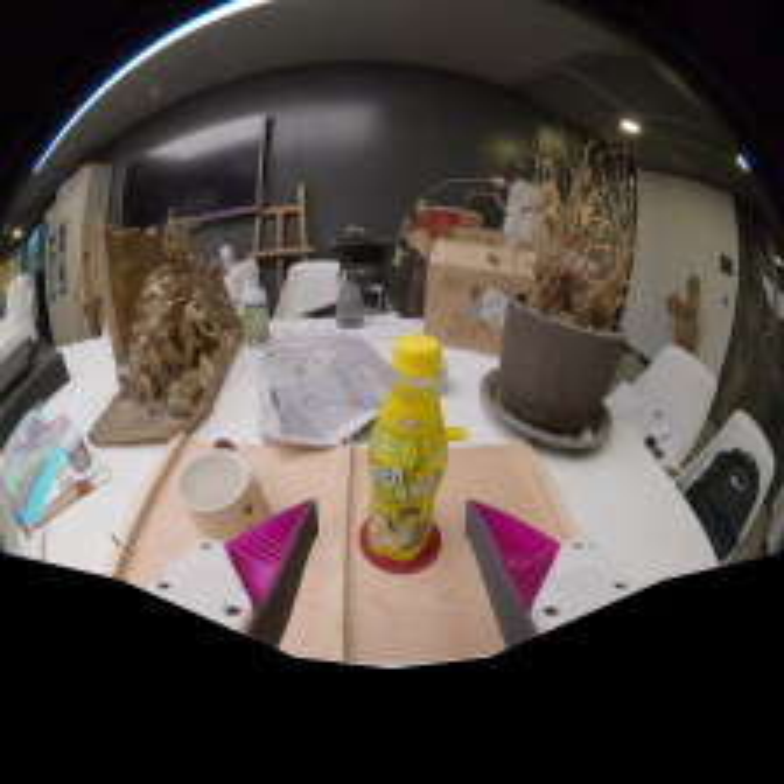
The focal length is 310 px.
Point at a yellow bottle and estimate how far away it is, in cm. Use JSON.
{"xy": [407, 453], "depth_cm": 20.8}
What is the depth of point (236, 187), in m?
1.71
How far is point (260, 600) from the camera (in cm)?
7.3
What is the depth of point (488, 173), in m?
2.00
